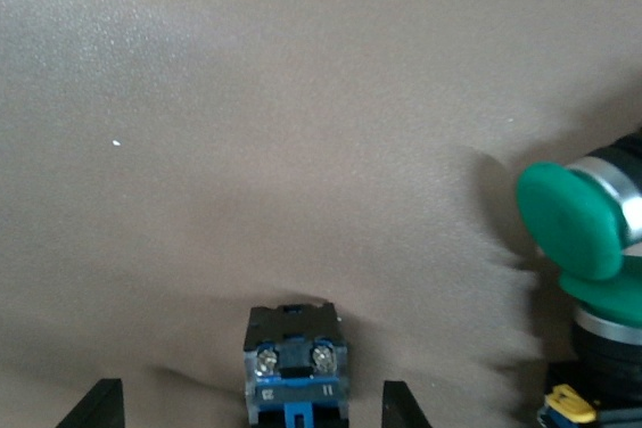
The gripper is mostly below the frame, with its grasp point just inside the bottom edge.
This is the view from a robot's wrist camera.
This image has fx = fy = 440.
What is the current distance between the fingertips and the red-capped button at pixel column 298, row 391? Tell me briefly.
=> Close to 4.8 cm.
